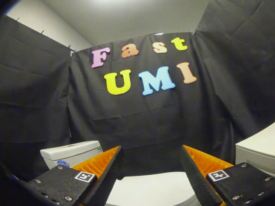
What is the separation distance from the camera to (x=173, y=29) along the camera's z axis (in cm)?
262.1

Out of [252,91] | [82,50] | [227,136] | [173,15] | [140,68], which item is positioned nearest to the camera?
[252,91]

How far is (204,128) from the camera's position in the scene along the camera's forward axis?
1062mm

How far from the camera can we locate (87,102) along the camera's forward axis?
1367 mm

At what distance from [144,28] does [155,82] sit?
2.499 m

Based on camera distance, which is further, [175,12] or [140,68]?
[175,12]

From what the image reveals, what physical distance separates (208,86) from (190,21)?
99.98 inches

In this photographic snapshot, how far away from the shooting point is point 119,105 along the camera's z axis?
1.307 m

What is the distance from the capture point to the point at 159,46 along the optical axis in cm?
153.7

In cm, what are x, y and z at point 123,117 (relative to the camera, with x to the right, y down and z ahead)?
(-15.2, 17.2, 124.7)

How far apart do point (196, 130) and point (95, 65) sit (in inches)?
63.95

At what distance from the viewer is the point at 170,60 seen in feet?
4.628

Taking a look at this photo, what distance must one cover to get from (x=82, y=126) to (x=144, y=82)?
3.000 ft

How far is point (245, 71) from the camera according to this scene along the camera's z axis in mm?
638

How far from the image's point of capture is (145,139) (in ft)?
3.727

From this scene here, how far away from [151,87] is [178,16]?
8.443 feet

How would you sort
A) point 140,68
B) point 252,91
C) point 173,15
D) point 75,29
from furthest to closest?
point 75,29 > point 173,15 > point 140,68 > point 252,91

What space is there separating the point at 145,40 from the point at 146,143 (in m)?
1.684

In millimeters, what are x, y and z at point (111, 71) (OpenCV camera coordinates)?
(-349, -471, 1521)

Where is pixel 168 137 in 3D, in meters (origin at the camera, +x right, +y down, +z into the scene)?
(0.287, 0.390, 1.103)

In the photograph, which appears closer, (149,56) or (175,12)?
(149,56)

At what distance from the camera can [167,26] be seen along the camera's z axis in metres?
2.528

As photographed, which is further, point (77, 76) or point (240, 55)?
point (77, 76)
